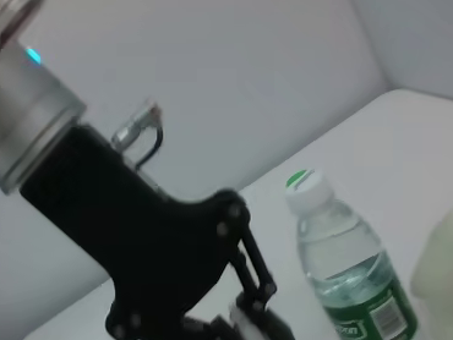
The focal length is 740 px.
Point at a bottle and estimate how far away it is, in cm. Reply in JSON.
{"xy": [347, 264], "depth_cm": 52.4}
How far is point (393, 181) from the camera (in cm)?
79.0
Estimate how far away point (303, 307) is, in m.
0.700
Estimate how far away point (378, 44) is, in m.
0.931
